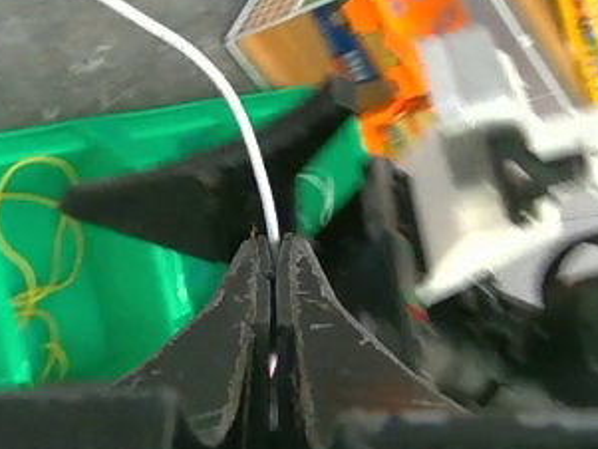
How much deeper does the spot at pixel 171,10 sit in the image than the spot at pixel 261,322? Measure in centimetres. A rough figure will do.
53 cm.

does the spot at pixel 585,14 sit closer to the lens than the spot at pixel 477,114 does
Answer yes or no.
No.

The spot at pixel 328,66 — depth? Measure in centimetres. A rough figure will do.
77 cm.

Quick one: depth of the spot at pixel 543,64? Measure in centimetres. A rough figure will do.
59 cm.

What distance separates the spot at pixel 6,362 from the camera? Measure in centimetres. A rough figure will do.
42 cm.

